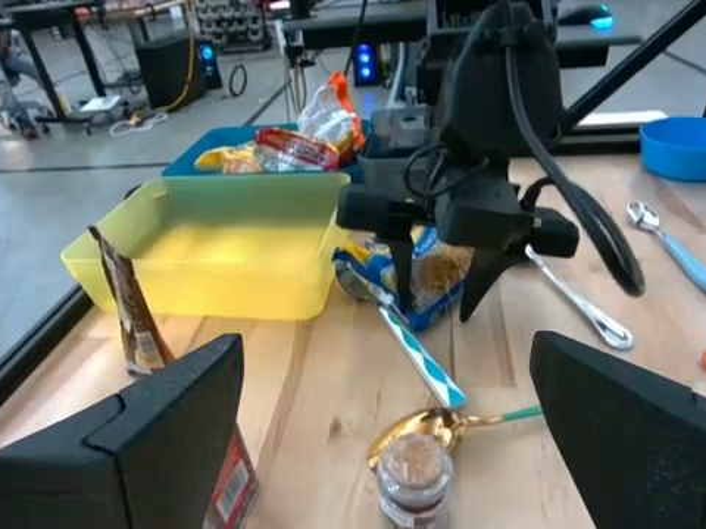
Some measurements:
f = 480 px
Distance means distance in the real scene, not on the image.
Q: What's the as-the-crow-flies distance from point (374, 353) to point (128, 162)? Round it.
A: 354 centimeters.
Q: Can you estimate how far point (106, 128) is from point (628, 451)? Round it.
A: 485 centimeters.
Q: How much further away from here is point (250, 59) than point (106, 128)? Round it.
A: 113 centimeters.
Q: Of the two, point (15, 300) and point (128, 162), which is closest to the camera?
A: Point (15, 300).
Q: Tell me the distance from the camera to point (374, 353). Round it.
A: 39 centimeters.
